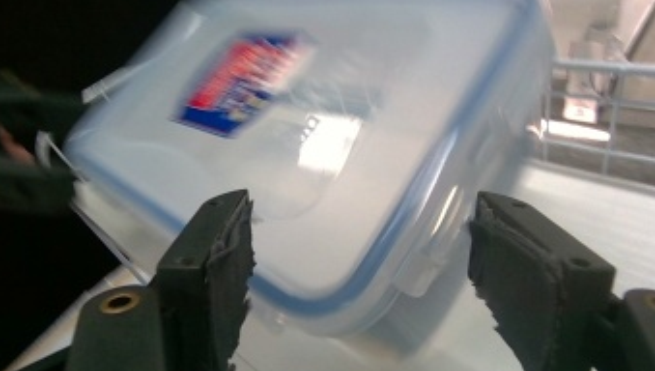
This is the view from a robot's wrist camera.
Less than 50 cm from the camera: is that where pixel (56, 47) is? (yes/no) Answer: No.
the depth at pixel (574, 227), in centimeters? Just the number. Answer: 40.7
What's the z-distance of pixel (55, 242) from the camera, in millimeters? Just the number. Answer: 1148
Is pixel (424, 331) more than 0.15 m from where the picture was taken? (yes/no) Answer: Yes.
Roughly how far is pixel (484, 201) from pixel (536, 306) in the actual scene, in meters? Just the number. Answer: 0.029
